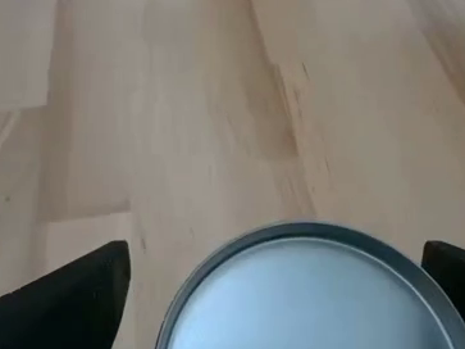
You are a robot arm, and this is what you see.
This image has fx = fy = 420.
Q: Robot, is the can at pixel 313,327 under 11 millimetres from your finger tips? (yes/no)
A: No.
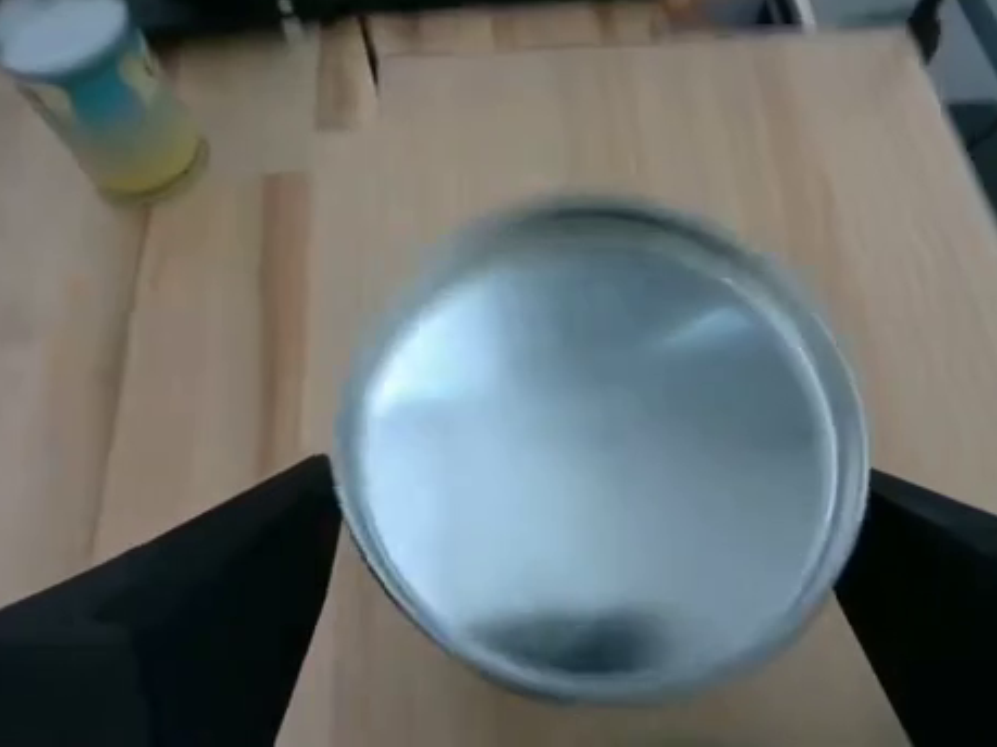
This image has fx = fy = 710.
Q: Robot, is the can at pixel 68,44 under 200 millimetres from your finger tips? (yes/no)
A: No.
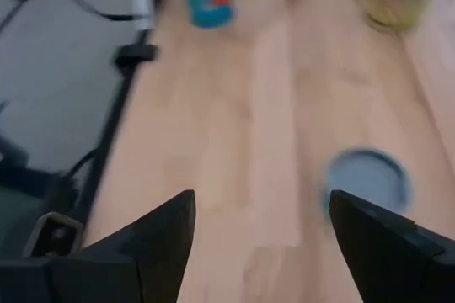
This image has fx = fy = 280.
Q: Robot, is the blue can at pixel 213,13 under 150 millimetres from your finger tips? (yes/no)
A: No.
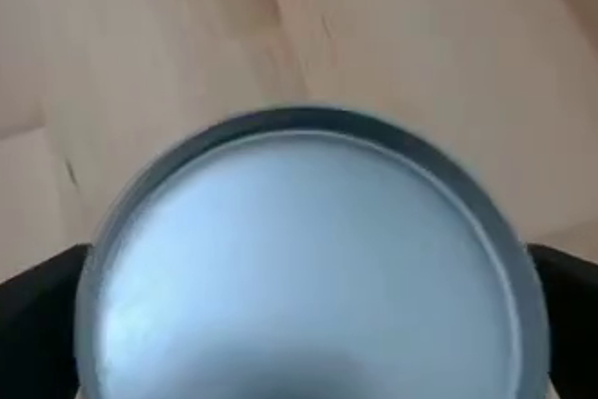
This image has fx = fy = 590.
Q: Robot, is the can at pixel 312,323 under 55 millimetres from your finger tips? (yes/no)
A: Yes.
